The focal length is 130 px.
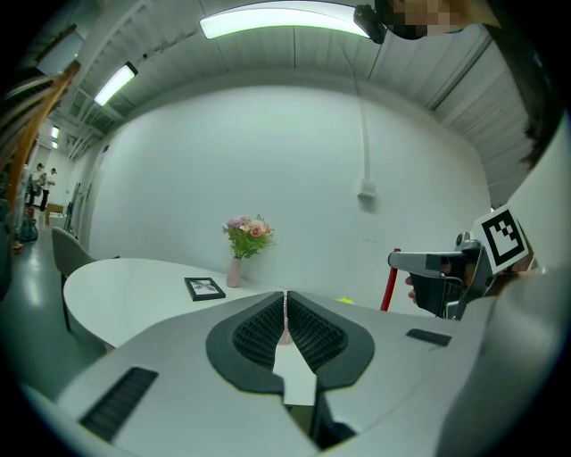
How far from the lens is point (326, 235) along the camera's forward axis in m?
0.674

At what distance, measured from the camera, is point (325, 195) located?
0.697m

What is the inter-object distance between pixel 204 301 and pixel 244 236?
278 millimetres

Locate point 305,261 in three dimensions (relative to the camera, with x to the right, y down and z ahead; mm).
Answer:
(101, 176, 665)

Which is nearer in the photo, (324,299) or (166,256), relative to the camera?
(324,299)

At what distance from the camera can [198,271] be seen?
603 millimetres

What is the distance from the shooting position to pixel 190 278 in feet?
1.546

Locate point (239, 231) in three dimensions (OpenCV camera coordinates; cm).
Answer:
(-18.6, 1.8, 52.9)

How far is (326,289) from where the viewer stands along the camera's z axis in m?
0.645

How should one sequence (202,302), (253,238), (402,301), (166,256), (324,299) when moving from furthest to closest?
(166,256), (402,301), (253,238), (202,302), (324,299)

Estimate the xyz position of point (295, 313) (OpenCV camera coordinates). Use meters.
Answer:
(0.008, 0.066, 0.092)

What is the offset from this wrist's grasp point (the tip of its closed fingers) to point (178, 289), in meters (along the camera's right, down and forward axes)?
(-0.396, 0.174, 0.279)

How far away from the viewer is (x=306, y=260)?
66.6 cm

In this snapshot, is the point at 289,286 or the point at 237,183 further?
the point at 237,183

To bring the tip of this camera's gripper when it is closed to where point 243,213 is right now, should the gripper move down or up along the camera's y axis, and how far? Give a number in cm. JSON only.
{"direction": "up", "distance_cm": 12.6}

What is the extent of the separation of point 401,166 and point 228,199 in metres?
1.129

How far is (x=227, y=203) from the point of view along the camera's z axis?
2.362 feet

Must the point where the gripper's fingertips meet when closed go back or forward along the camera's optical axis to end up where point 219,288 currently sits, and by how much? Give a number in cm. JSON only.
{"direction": "forward", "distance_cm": 35.5}

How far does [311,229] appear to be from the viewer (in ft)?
2.232

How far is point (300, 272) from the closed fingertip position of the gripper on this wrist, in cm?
58.2

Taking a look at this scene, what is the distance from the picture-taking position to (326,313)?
0.071m

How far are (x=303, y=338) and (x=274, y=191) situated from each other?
69.2cm

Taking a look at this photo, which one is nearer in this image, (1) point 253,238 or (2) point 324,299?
(2) point 324,299

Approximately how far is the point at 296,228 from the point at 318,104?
36.68 inches

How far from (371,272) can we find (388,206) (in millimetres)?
396

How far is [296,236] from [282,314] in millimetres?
586

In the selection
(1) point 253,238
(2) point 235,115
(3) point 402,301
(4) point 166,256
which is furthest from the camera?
(2) point 235,115
